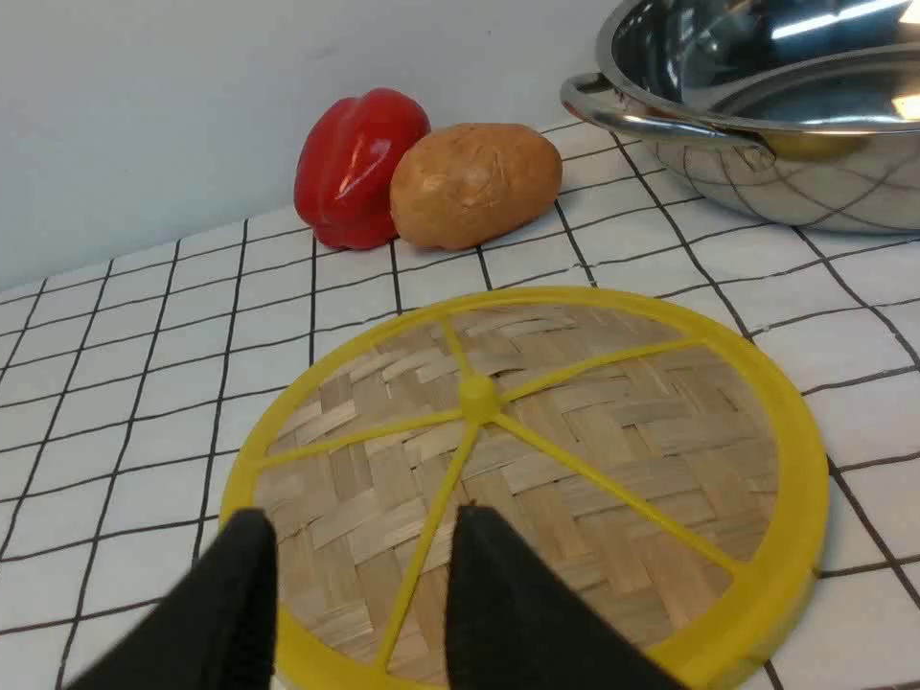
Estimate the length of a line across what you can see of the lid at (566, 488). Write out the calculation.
Physical size ≈ 21.7 cm
Opposite edges: (224, 488), (828, 488)
Apparent size = 828 - 224 = 604 px
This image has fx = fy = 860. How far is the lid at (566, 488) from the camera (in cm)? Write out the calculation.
Distance from the camera = focal length * physical size / apparent size = 860 * 21.7 / 604 = 30.9 cm
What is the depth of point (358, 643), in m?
0.265
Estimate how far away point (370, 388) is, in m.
0.368
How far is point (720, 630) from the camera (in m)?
0.240
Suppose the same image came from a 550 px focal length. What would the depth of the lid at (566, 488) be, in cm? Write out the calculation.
Distance from the camera = focal length * physical size / apparent size = 550 * 21.7 / 604 = 19.8 cm
